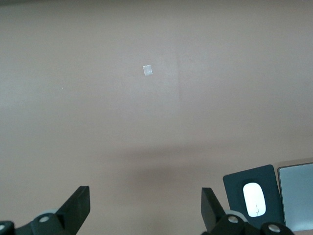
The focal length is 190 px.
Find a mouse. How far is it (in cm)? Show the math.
Pixel: (254, 199)
Edge pixels: (251, 183), (258, 216)
Apparent size = √((258 - 251)² + (216 - 183)²) = 34 px
Real size ≈ 10.9 cm
Depth = focal length × real size / apparent size = 190 × 10.9 / 34 = 60.9 cm
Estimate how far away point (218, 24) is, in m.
0.561
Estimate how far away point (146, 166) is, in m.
0.616
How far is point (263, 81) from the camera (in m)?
0.572
